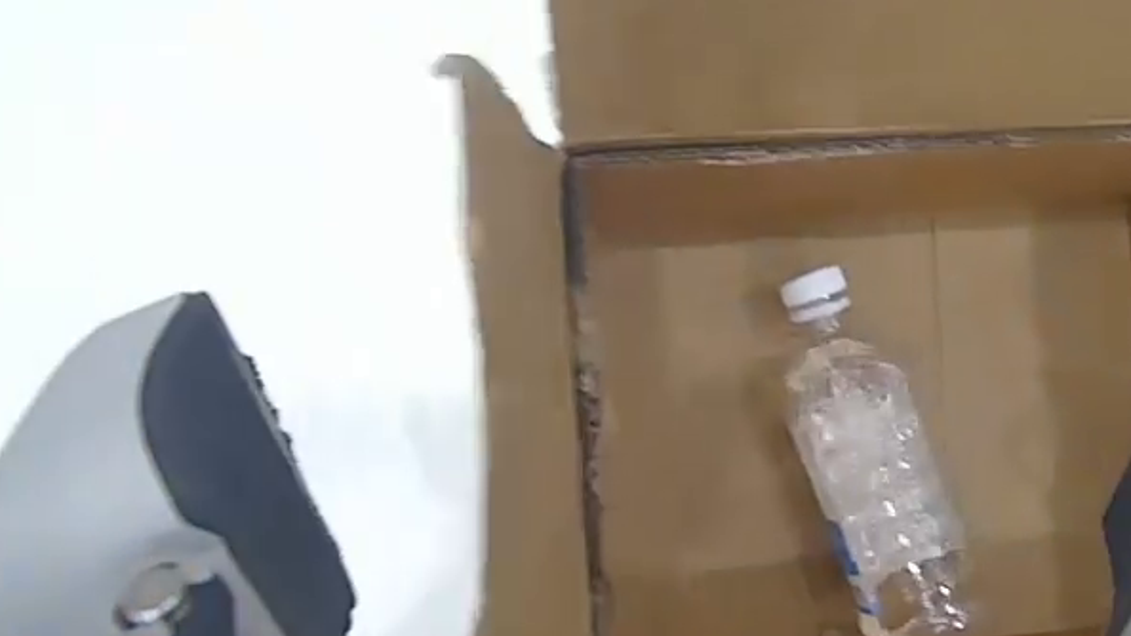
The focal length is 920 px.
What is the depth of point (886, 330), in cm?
45.9
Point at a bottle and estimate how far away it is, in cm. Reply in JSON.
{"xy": [850, 404], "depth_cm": 41.1}
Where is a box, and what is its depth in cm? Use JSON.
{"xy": [1061, 69], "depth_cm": 27.8}
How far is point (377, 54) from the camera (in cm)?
43.1
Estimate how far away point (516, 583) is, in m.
0.178
